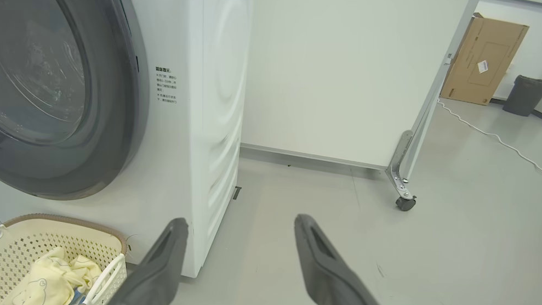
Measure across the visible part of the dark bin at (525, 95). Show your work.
Actual size ≈ 24.8 cm
Edges: (512, 89), (538, 102)
Size in pixels = √((538 − 512)² + (102 − 89)²) = 29 px
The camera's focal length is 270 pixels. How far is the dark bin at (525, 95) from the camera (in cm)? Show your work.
Distance = focal length × actual size / size in pixels = 270 × 24.8 / 29 = 230.9 cm
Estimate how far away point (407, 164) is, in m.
1.068
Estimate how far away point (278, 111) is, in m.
1.012
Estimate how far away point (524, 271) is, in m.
0.759
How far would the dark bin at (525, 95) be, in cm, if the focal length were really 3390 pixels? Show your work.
Distance = focal length × actual size / size in pixels = 3390 × 24.8 / 29 = 2899.0 cm
